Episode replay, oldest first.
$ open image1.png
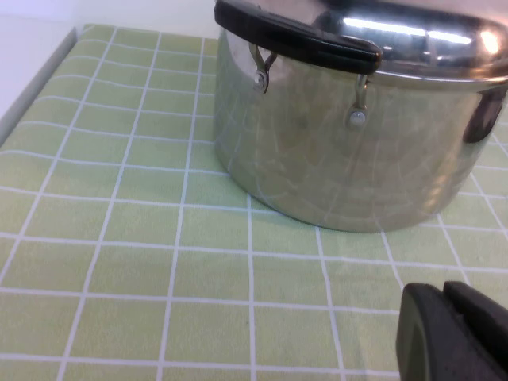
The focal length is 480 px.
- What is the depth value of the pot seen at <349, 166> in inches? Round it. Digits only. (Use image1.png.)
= 12
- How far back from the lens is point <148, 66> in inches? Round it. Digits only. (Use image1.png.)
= 20
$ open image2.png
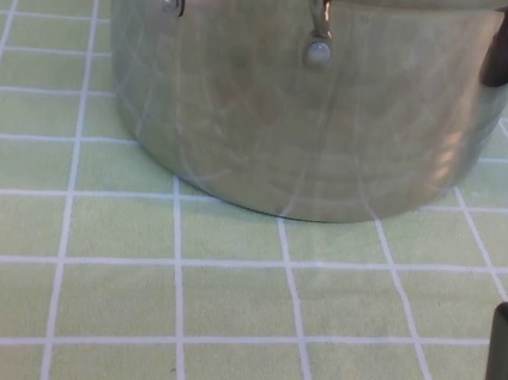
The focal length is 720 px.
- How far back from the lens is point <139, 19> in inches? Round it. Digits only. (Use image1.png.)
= 22
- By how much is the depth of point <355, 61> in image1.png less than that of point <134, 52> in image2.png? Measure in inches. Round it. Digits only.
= 5
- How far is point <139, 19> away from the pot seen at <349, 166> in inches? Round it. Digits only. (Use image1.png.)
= 15
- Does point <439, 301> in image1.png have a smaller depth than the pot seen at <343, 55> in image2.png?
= Yes.
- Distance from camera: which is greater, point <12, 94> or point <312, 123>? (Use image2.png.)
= point <12, 94>
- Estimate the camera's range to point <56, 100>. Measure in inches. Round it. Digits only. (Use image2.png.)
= 16
